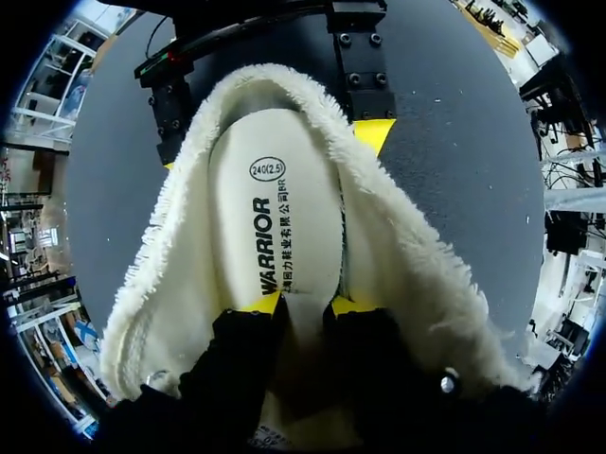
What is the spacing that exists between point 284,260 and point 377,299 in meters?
0.05

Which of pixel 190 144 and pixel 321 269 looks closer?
pixel 190 144

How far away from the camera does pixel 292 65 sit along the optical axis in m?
0.11

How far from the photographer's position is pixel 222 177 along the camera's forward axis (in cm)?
9.5

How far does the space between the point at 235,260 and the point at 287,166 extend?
0.176ft

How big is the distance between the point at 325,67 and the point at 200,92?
93 millimetres

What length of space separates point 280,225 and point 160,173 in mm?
107

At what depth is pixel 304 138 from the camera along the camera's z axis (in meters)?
0.09

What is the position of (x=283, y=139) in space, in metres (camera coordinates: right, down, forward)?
(-0.011, -0.041, 0.092)

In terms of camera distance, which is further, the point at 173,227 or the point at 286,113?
the point at 286,113

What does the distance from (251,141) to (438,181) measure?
111mm

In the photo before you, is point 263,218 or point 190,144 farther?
point 263,218

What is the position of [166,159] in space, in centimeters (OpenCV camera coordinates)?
(-7.5, -3.4, 8.5)

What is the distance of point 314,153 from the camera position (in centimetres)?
9.2

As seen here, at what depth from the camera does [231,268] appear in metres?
0.10

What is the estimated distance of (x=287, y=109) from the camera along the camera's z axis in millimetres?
90

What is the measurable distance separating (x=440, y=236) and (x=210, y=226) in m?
0.13

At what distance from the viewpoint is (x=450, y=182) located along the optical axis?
10.1 centimetres

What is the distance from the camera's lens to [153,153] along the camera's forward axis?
0.390ft

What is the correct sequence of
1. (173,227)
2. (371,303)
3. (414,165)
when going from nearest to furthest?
(173,227) < (371,303) < (414,165)

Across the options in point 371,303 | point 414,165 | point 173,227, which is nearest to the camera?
point 173,227

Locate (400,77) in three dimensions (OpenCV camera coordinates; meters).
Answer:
(0.065, -0.100, 0.099)

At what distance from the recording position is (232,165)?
0.309 feet
